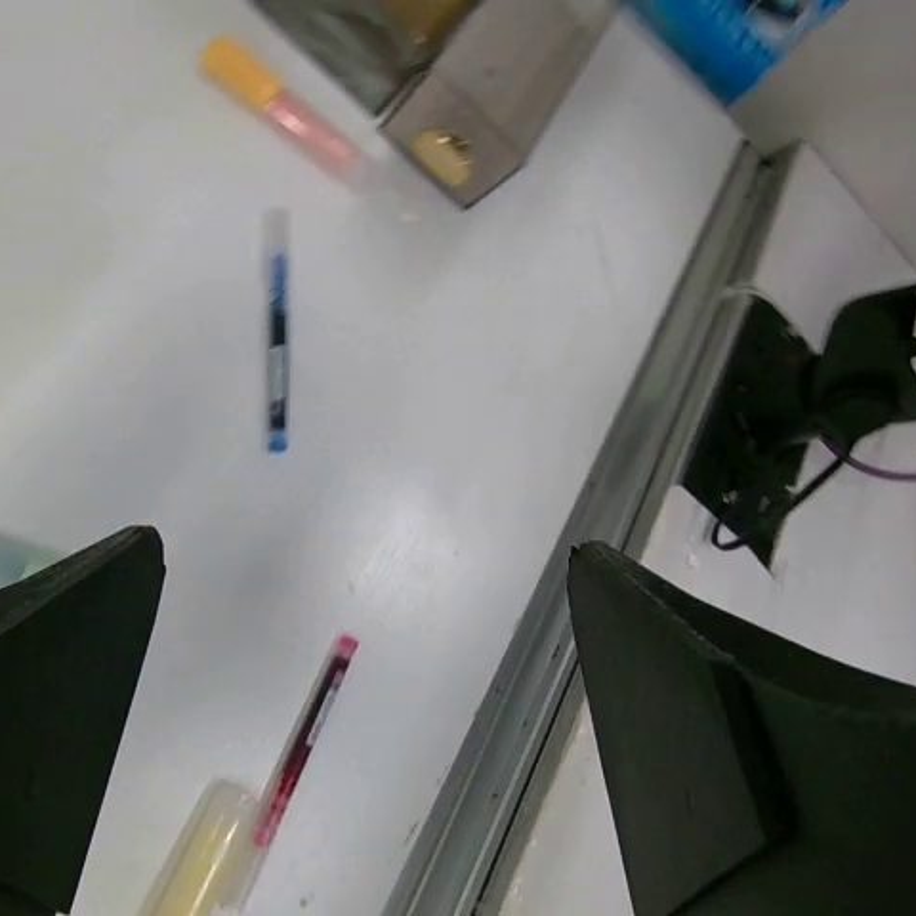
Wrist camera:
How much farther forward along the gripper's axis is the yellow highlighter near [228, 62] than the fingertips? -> 0.360 meters
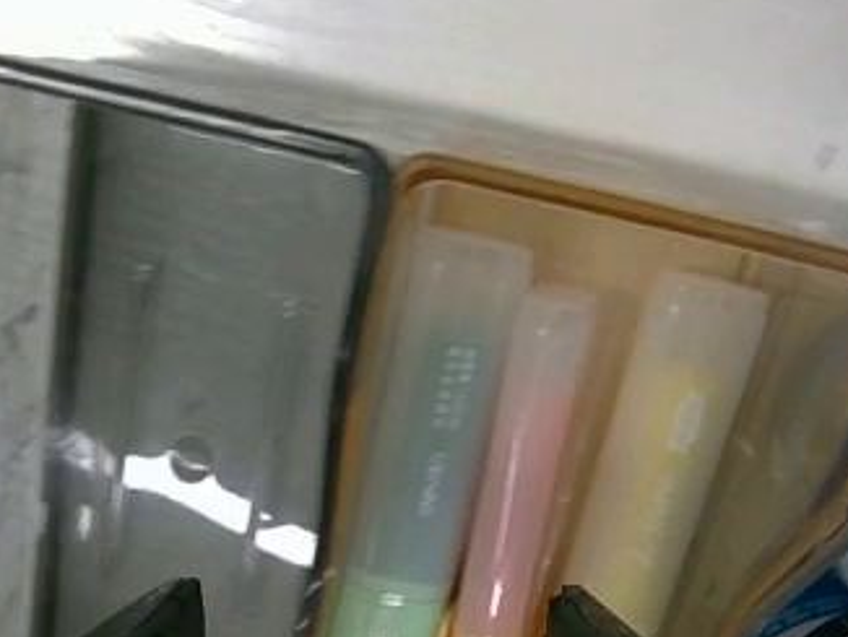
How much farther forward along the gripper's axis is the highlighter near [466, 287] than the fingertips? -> 0.077 meters
